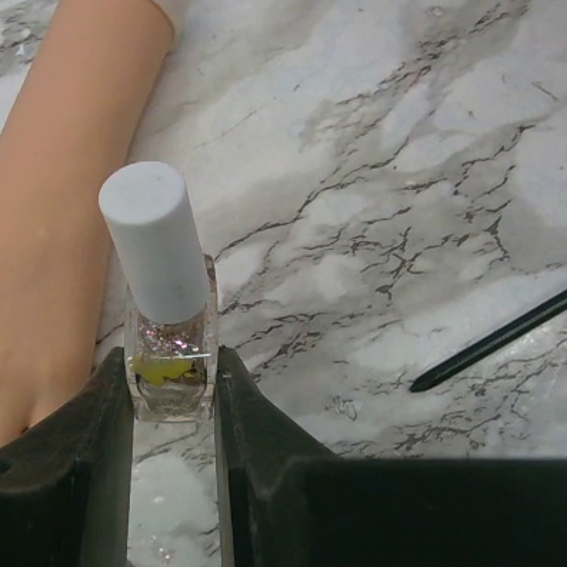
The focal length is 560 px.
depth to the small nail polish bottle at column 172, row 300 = 10.9 centimetres
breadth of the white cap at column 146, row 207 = 1.5 centimetres
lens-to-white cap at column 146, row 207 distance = 9.4 centimetres
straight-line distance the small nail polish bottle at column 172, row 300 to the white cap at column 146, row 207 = 2.2 centimetres
